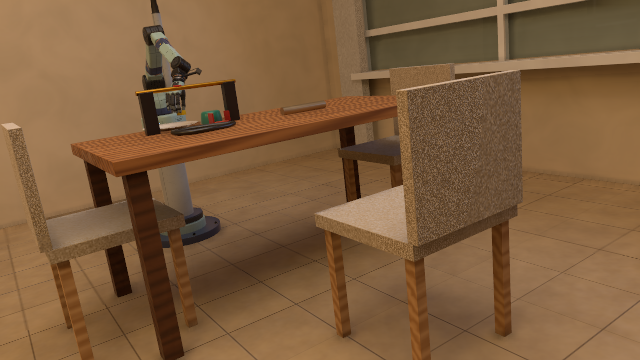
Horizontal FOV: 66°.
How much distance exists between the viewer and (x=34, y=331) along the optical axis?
2.139 metres

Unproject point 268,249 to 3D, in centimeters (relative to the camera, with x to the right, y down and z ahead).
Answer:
(-29.1, 39.3, 277.4)

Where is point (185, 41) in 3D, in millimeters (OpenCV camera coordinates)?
(-1246, -1283, 4541)

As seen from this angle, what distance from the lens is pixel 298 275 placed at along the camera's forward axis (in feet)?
7.828

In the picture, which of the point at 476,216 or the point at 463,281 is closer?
the point at 476,216

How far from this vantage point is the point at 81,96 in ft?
13.466

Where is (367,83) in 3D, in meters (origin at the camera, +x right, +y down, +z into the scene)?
(0.466, -0.948, 4.813)

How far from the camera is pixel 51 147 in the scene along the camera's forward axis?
402.6 centimetres

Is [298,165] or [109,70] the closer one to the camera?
[109,70]

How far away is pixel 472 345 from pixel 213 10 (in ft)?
13.114

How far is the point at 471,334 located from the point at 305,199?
2.108 m

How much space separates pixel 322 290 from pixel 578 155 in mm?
2233

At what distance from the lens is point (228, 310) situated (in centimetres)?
211.9

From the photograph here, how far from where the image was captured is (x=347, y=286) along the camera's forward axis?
7.250 feet

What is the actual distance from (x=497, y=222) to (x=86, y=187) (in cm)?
370.5

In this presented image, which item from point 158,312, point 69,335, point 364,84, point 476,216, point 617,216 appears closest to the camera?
point 476,216

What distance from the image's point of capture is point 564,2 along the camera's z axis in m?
3.148

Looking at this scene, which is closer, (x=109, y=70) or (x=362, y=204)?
(x=362, y=204)

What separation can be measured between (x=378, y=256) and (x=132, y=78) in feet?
9.710

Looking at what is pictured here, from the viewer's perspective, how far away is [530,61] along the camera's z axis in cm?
326.9

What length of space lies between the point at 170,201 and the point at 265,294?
1169mm

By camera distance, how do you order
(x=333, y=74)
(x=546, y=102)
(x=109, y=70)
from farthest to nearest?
(x=333, y=74), (x=109, y=70), (x=546, y=102)

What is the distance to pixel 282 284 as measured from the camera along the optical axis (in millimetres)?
2309
